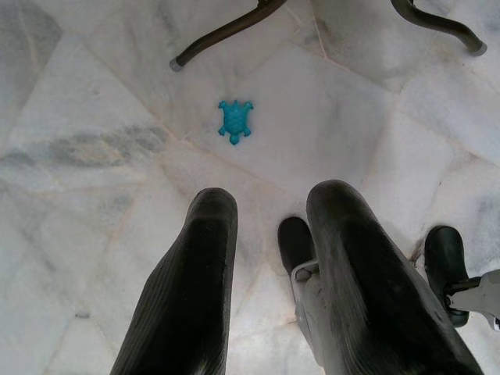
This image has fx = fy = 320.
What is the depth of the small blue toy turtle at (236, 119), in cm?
64.7
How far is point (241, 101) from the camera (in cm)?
66.5
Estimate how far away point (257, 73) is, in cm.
66.9
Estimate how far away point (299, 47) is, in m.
0.670
